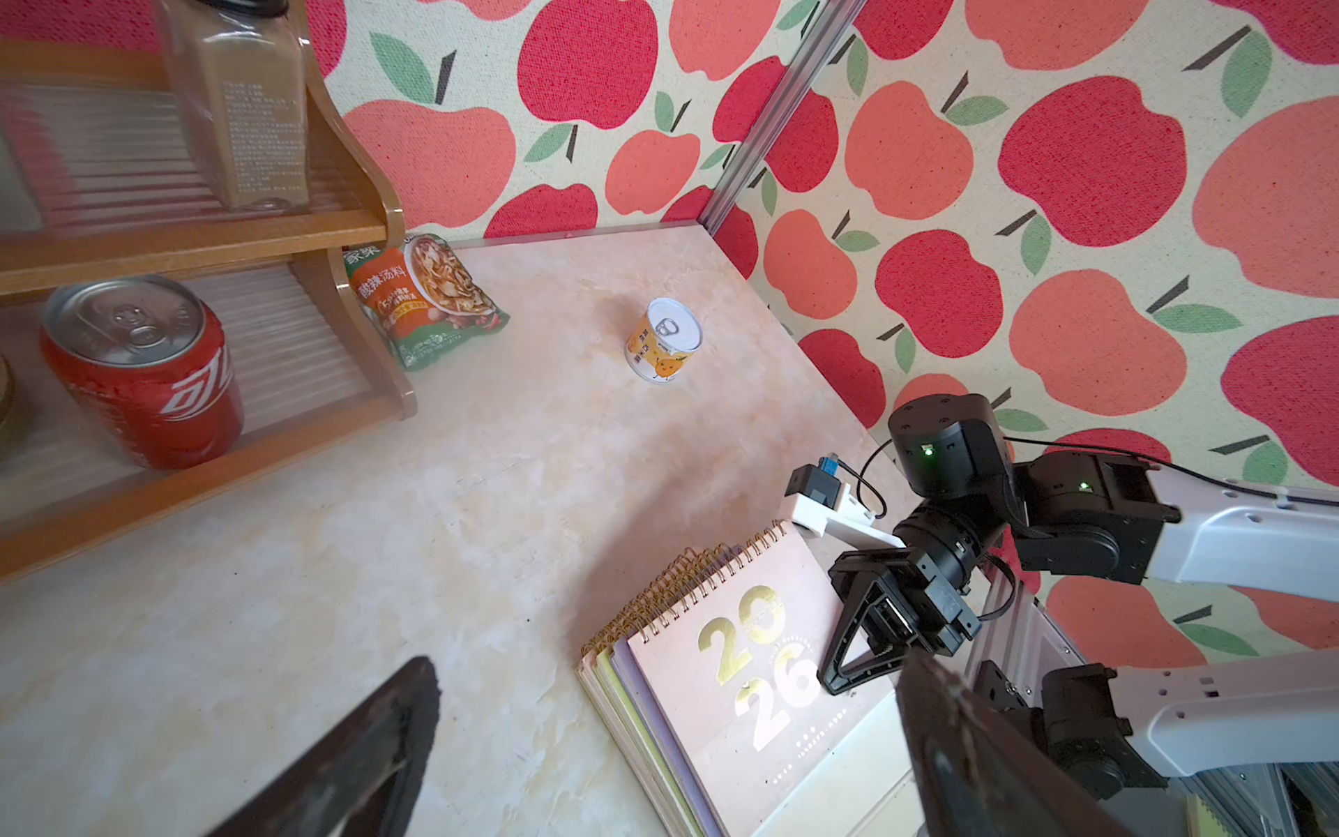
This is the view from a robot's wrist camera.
Tell me which of the small yellow tin and the red can sits nearer to the lens.
The red can

Tell me which of the pink calendar and the jar sits nearer to the lens.
The jar

Tell me which of the green snack packet and the wooden shelf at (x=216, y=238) sits nearer to the lens.
The wooden shelf

How far apart, point to point, are the wooden shelf and the small yellow tin at (x=665, y=348)?
36.7 centimetres

Looking at the picture, what's the actual width of the small yellow tin?
6.6 centimetres

How long is the small yellow tin in actual size?
9.4 centimetres

